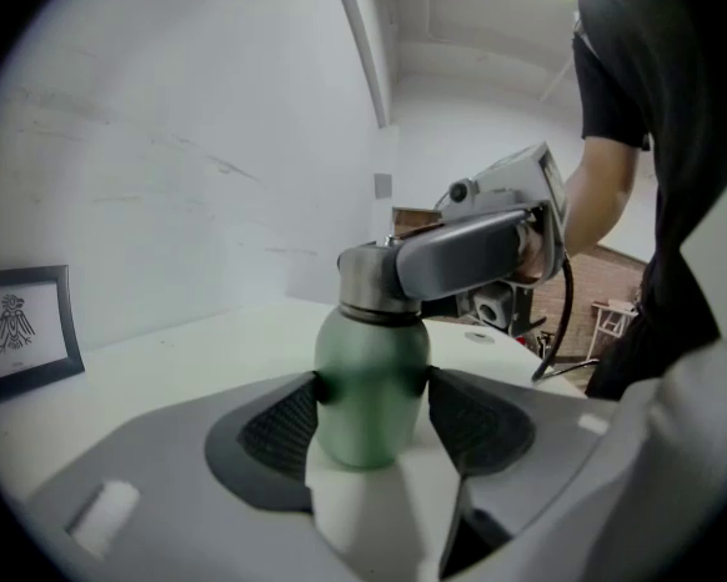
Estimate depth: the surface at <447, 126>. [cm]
130.5 centimetres.
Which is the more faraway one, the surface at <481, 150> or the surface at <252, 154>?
The surface at <481, 150>.
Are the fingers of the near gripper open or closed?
Partly closed, around a green object.
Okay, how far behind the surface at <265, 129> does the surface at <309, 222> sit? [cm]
27.6 centimetres.
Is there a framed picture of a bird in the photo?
Yes, there is.
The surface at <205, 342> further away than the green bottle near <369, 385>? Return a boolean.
True
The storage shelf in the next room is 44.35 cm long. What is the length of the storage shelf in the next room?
44.35 cm
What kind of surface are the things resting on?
They are on a plain white tabletop next to a white wall.
